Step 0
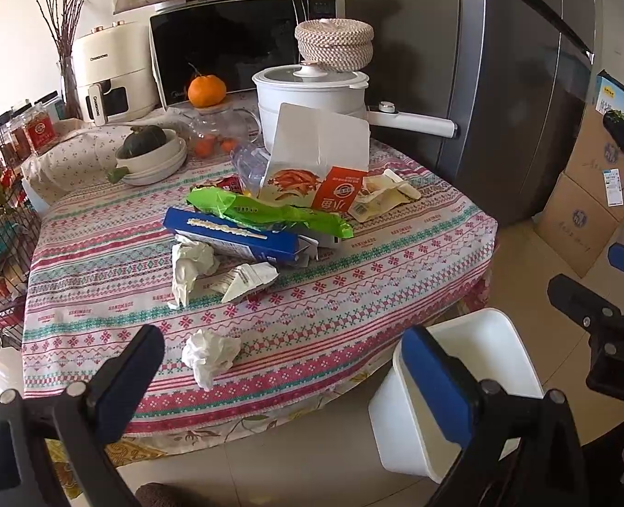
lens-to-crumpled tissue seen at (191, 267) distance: 304 millimeters.
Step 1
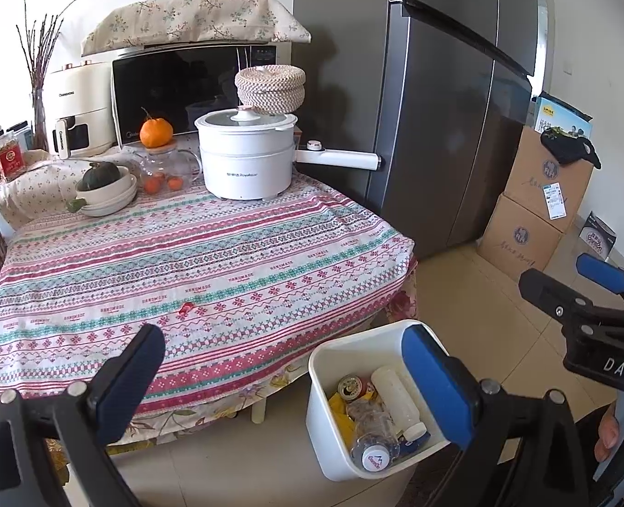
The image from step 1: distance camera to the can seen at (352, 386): 484 millimeters.
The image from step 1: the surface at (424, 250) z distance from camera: 965 millimeters.
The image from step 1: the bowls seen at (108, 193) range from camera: 508 millimeters.
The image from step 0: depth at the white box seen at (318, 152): 305 millimeters.
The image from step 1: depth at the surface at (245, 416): 535 millimeters.
